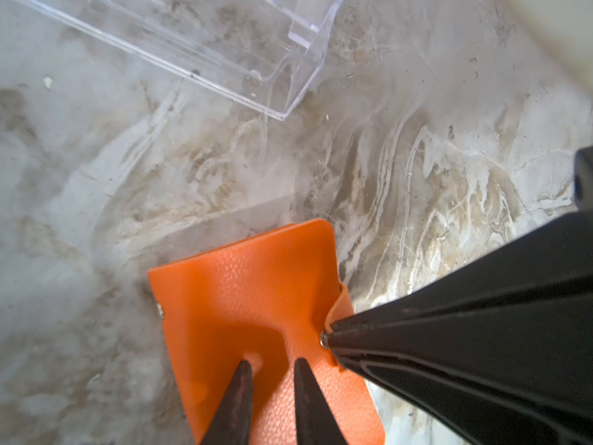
Question: How far is the spot at pixel (412, 256) from where the picture was taken? [mm] A rough figure will do. Digits only.
Answer: 156

Question: Please tell me the depth of the spot at pixel (136, 200) as seen from the camera. [mm] A rough figure will do. Digits only.
Answer: 92

Question: Find the depth of the spot at pixel (393, 240). [mm] A rough figure will do. Digits only.
Answer: 150

